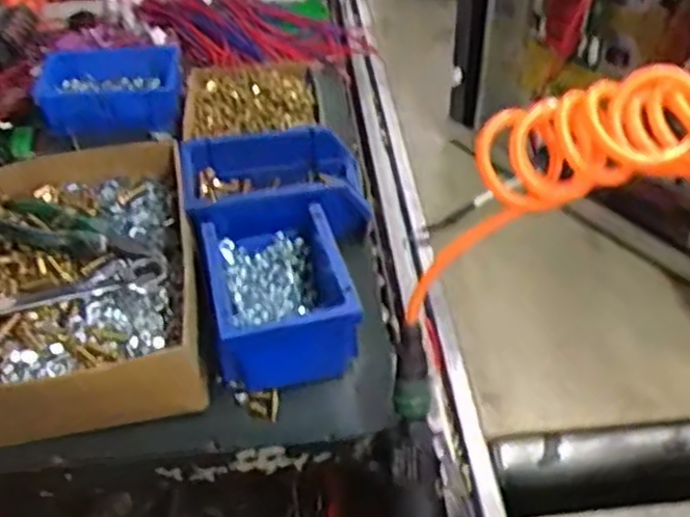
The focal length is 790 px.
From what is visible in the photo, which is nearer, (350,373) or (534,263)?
(350,373)

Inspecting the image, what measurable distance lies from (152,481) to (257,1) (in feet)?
2.17

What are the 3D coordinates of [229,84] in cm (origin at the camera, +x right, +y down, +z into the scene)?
(-11.8, -17.7, 81.1)

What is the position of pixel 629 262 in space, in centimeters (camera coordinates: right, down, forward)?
(25.7, 0.3, 71.5)

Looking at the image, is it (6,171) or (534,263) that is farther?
(534,263)

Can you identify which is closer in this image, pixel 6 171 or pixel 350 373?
pixel 350 373

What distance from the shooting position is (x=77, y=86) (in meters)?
0.81

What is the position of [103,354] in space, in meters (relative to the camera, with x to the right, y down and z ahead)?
(-0.169, 0.067, 0.559)

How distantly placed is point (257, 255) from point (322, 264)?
0.06 m

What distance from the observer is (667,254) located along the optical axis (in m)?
0.70

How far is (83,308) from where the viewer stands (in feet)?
1.92

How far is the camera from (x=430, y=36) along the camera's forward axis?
114.6 cm

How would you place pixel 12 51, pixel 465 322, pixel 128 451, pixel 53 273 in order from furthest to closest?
pixel 12 51, pixel 465 322, pixel 53 273, pixel 128 451

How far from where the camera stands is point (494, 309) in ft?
2.30

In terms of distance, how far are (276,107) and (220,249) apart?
0.24 meters

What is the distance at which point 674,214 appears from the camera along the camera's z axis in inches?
28.58

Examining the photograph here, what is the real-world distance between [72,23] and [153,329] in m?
0.49

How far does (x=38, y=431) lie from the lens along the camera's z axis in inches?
21.30

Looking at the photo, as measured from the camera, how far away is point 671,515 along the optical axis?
0.53 m

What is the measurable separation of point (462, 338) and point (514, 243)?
132 millimetres

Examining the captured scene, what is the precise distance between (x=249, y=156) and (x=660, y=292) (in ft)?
1.25

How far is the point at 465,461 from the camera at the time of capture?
57.6cm

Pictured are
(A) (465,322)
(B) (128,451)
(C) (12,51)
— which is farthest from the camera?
(C) (12,51)
